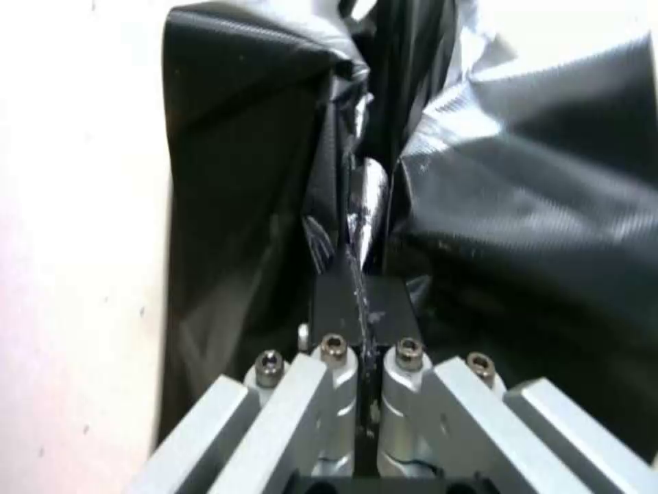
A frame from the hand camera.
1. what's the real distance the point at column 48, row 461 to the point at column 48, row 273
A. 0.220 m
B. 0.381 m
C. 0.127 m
C
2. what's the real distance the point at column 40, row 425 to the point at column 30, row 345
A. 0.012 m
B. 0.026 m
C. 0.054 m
C
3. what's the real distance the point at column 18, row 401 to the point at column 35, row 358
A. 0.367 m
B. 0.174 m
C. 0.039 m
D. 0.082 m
C
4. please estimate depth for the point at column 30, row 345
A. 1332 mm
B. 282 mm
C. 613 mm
B
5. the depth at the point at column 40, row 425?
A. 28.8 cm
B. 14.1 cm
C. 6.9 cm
A
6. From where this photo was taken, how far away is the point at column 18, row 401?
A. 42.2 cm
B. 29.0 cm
B
